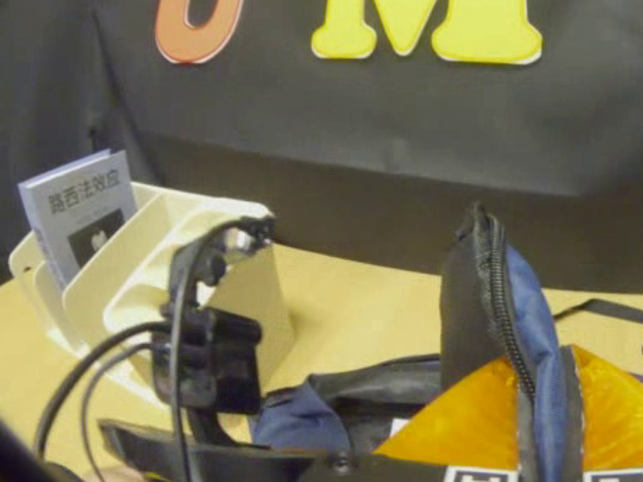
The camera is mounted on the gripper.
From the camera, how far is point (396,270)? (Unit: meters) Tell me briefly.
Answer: In this image, the depth of point (396,270) is roughly 0.709 m.
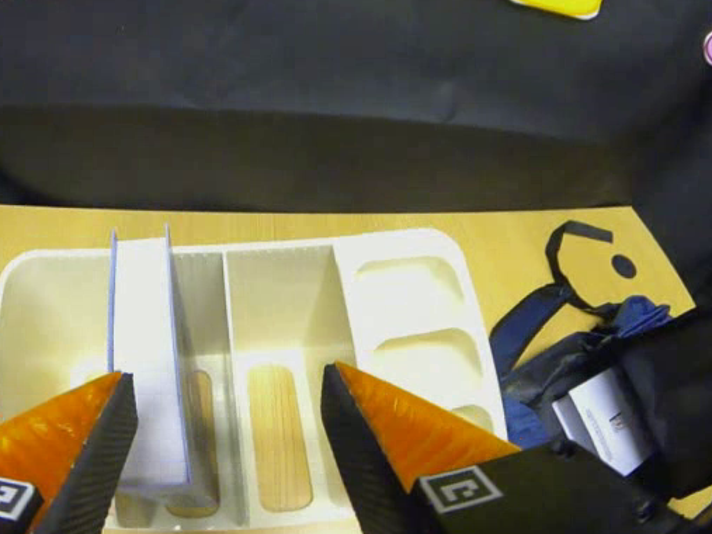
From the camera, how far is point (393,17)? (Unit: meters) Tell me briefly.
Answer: In this image, the depth of point (393,17) is roughly 0.400 m.
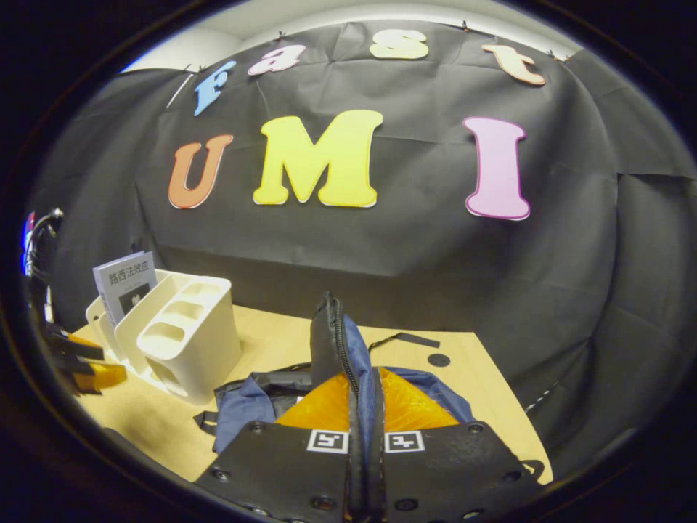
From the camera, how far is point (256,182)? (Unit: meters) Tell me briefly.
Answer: In this image, the depth of point (256,182) is roughly 0.618 m.
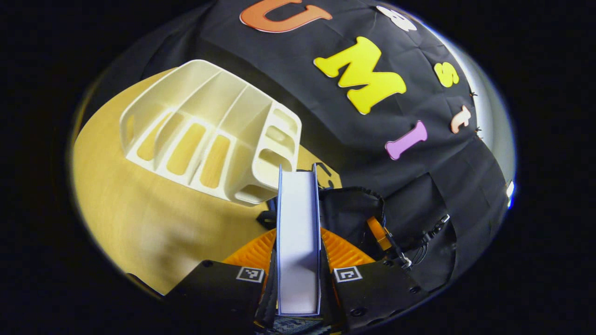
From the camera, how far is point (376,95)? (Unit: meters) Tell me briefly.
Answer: In this image, the depth of point (376,95) is roughly 0.501 m.
